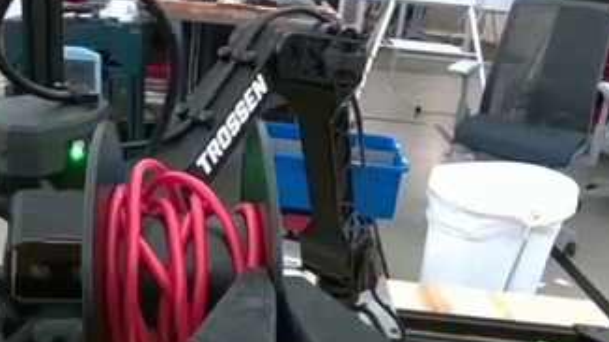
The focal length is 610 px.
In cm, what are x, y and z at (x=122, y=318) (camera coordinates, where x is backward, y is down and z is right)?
(-11.3, 2.9, -3.6)

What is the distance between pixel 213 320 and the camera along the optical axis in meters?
0.08

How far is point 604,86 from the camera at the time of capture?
2783mm

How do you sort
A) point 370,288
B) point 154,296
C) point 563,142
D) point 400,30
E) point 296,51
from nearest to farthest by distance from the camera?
point 154,296 → point 296,51 → point 370,288 → point 563,142 → point 400,30

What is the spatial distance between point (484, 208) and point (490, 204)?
1.9 centimetres

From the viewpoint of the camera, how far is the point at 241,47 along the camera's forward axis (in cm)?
47.5

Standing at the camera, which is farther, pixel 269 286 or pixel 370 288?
pixel 370 288

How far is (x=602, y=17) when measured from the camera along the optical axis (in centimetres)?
284.0

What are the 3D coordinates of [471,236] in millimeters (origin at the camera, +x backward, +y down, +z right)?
(-1867, 195, 485)

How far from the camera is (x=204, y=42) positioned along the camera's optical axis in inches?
112.13

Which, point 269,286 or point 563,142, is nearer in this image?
point 269,286

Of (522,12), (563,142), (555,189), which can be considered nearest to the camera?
(555,189)

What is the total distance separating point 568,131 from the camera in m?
2.87

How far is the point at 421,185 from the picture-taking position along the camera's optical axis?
11.201 feet

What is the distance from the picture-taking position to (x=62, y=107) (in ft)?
1.07

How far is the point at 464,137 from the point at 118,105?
1541mm

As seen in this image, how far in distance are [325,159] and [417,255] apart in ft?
6.80

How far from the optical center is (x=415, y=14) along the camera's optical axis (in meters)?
4.92

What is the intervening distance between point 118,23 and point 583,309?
1.94 meters

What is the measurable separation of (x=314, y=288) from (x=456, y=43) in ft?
16.65

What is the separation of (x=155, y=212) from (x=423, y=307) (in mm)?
786

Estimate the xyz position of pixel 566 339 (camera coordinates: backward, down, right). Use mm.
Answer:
(-816, 216, 331)
